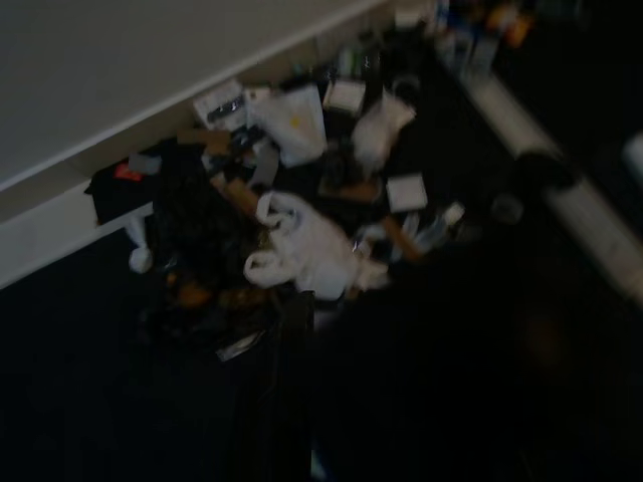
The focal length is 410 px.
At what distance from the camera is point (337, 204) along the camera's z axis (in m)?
0.773

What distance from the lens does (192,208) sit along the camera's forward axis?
72.9cm

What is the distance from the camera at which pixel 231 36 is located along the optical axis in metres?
0.757

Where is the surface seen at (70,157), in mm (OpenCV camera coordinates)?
(-504, -165, 808)

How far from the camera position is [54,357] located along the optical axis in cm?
75.0

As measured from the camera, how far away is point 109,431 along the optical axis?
0.700 meters

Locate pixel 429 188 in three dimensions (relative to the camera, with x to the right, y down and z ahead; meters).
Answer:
(0.194, -0.097, 0.765)

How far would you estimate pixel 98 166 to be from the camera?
0.859 metres

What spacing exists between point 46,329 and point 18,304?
8.6 cm

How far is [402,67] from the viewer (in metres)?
0.855

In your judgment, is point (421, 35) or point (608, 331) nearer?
point (608, 331)

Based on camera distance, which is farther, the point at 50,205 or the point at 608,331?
the point at 50,205

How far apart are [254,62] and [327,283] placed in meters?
0.470

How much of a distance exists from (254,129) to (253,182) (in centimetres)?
11.0

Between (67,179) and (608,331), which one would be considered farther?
(67,179)

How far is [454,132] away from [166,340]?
2.162ft

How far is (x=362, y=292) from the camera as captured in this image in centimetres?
72.7

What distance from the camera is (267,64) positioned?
2.750ft

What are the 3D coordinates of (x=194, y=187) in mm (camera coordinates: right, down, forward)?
(-243, -99, 761)

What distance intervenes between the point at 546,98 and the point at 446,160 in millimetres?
224

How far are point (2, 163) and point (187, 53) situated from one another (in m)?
0.400
